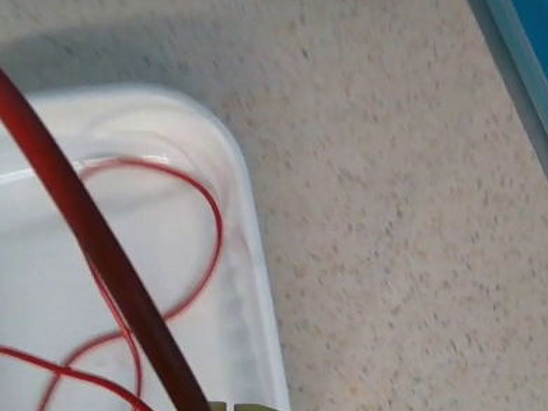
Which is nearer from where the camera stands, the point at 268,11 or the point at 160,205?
the point at 160,205

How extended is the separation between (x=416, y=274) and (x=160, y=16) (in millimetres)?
208

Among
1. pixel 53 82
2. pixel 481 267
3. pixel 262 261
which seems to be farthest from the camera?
pixel 481 267

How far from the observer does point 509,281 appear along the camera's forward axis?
322 millimetres

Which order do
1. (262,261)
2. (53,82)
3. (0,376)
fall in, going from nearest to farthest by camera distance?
1. (262,261)
2. (0,376)
3. (53,82)

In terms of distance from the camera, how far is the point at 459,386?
304 millimetres

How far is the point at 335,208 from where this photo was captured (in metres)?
0.313

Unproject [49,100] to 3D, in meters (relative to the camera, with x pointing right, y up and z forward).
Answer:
(-0.098, 0.046, 0.233)

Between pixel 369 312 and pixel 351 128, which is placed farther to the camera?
pixel 351 128

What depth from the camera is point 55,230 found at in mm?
279

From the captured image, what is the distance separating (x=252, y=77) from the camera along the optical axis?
12.63 inches

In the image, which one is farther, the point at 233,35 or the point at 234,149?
the point at 233,35

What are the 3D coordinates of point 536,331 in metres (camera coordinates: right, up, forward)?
(0.147, -0.072, 0.319)

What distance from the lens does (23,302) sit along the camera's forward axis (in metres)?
0.269

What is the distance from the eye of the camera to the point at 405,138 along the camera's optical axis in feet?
1.081

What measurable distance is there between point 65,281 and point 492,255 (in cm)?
23.8

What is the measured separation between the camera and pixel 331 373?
11.55 inches

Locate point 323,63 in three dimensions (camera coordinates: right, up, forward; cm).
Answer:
(2.8, 8.3, 33.0)

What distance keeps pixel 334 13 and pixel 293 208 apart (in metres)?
0.123

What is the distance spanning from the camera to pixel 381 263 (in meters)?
0.311

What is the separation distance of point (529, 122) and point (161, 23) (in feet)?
0.749

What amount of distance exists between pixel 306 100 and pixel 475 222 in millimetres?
120

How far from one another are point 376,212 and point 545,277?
4.16 inches
